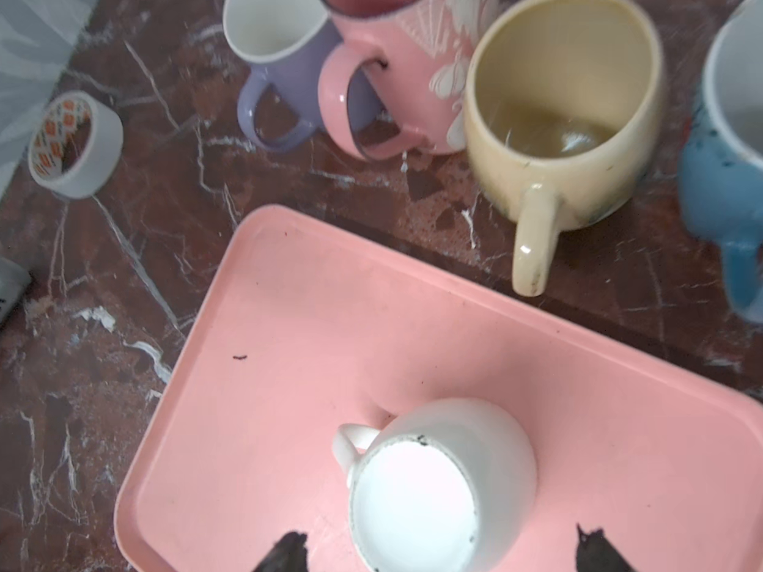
### To slide the white mug at (441,474) away from the purple mug at (278,29), which way do I push it, left or right, from the camera's view?
right

### If I tell a helper to swap the white mug at (441,474) with the purple mug at (278,29), in which direction would they carry the white mug at (441,474) across the image, left or right?
left

### Reading the image from its top edge downward, does the white mug at (441,474) come after the purple mug at (278,29)?
yes

